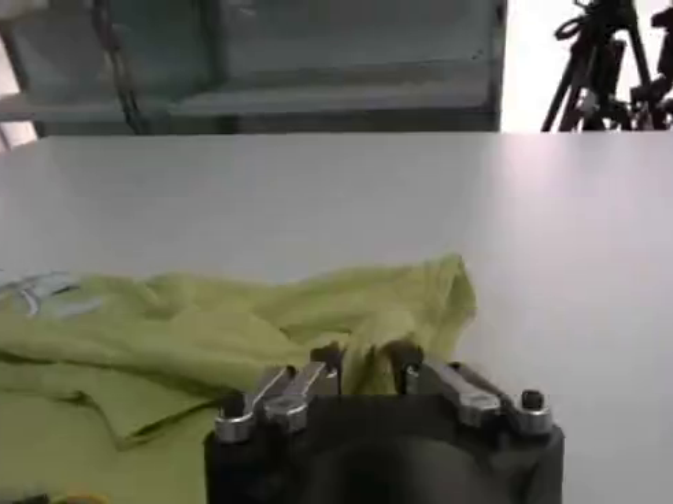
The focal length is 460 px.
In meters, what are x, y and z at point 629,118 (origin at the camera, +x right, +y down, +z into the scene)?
(0.705, -0.321, 1.057)

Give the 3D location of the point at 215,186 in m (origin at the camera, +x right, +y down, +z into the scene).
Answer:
(-0.140, -0.075, 0.538)

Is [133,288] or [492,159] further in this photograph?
[492,159]

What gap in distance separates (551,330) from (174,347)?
0.718 ft

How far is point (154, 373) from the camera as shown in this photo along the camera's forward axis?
25.8 centimetres

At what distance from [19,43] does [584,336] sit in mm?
2264

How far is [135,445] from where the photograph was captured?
0.226 meters

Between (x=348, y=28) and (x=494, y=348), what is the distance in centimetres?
137.6

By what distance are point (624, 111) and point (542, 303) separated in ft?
3.277

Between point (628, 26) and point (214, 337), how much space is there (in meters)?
1.111

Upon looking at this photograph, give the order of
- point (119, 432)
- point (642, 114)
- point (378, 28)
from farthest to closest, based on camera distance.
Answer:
1. point (378, 28)
2. point (642, 114)
3. point (119, 432)

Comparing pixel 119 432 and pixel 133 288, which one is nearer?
pixel 119 432

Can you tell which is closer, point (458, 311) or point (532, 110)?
point (458, 311)

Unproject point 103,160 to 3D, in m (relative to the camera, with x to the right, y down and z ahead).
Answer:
(-0.344, -0.134, 0.687)

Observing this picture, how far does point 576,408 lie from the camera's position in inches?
8.44

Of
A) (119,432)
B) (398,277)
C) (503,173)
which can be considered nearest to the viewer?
(119,432)

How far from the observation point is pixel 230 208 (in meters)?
0.476

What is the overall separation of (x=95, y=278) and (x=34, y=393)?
10.3 centimetres

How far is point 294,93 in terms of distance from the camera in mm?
1268

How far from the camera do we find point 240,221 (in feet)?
1.465

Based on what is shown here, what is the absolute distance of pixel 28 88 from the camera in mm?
1923

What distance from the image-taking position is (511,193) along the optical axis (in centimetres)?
42.5

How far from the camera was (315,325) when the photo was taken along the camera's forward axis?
0.932 feet
